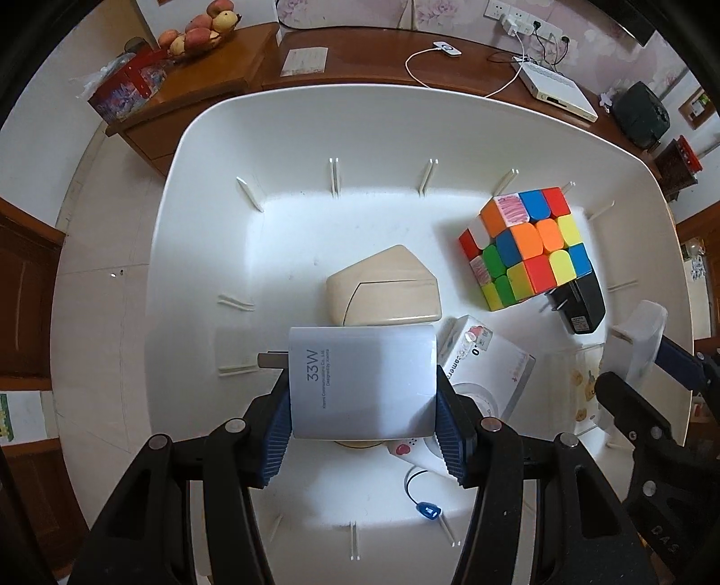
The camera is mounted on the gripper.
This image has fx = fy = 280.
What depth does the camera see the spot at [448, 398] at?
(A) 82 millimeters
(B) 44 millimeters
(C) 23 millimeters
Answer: (A) 82 millimeters
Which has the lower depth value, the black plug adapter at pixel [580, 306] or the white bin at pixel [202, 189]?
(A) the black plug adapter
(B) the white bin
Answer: (B) the white bin
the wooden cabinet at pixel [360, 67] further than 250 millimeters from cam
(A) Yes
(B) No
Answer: (A) Yes
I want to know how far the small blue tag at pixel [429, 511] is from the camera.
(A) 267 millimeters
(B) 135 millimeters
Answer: (B) 135 millimeters
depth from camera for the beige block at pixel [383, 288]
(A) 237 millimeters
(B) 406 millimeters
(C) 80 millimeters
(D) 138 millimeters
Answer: (D) 138 millimeters
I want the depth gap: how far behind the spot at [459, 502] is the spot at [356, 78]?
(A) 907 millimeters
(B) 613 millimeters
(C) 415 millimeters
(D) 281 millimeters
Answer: (C) 415 millimeters
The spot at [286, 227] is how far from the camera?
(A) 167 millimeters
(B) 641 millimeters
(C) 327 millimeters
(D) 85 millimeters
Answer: (A) 167 millimeters
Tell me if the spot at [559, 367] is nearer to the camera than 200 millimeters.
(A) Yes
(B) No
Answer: (A) Yes
